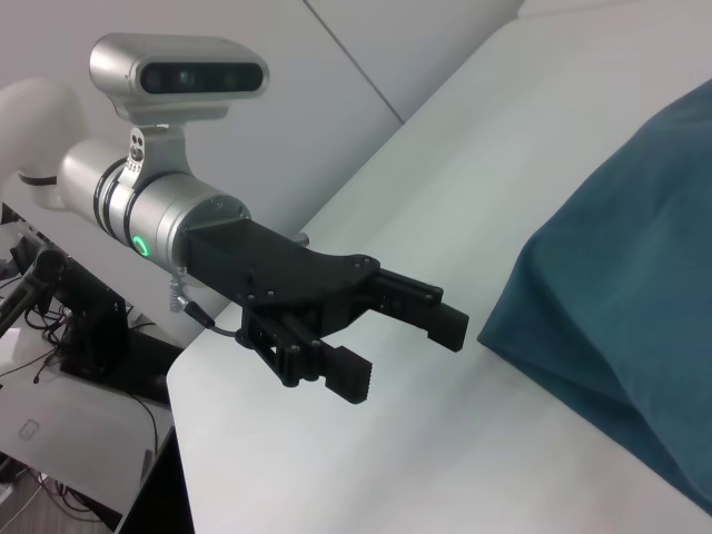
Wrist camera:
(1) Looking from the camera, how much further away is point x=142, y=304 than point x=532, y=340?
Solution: 0.442 metres.
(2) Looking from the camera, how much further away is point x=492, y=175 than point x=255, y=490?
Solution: 0.082 metres.
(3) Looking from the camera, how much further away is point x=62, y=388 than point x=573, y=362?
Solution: 1.610 metres.
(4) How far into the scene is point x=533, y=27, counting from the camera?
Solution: 0.748 metres.
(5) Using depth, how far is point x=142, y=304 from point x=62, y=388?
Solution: 1.323 metres.
